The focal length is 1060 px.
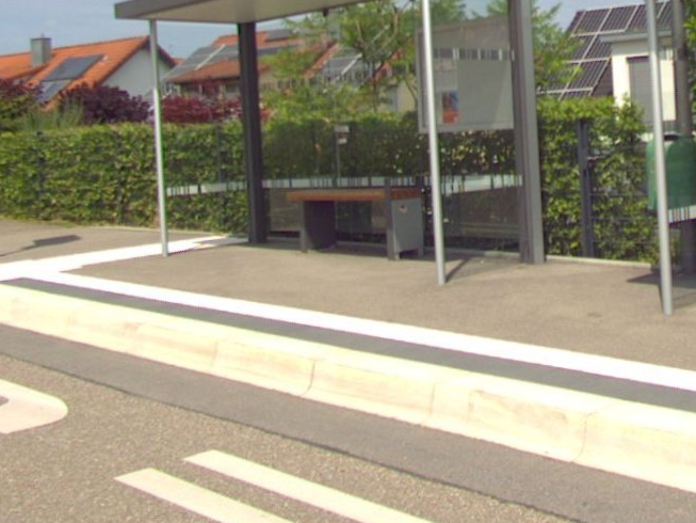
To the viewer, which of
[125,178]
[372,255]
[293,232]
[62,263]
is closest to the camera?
[372,255]

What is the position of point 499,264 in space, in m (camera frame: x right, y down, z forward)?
(1.33, 0.03, 9.30)

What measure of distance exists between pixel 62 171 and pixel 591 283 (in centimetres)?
1077

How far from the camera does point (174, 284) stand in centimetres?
963

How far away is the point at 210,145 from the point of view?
538 inches

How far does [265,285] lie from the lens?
29.7 ft

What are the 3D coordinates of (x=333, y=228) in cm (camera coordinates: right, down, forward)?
(-13, -33, 1097)

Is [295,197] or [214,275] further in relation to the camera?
[295,197]

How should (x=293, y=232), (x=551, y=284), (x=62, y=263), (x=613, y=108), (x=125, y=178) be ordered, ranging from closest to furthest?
(x=551, y=284) < (x=613, y=108) < (x=62, y=263) < (x=293, y=232) < (x=125, y=178)

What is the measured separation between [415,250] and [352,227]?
1.65 meters

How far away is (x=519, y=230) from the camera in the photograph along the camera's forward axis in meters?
8.96

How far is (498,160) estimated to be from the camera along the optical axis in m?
10.5

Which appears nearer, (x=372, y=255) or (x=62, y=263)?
(x=372, y=255)

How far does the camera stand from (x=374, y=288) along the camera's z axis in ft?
27.9

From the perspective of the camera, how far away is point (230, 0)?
9797 mm

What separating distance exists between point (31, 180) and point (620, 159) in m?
11.2

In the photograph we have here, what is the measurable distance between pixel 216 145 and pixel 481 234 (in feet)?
15.1

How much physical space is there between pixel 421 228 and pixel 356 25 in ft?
11.8

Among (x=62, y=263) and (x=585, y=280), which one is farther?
(x=62, y=263)

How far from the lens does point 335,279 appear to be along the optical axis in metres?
9.09

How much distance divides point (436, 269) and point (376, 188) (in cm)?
174

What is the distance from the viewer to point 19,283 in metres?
10.6

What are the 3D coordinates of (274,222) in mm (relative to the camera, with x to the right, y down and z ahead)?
(-838, -461, 12799)
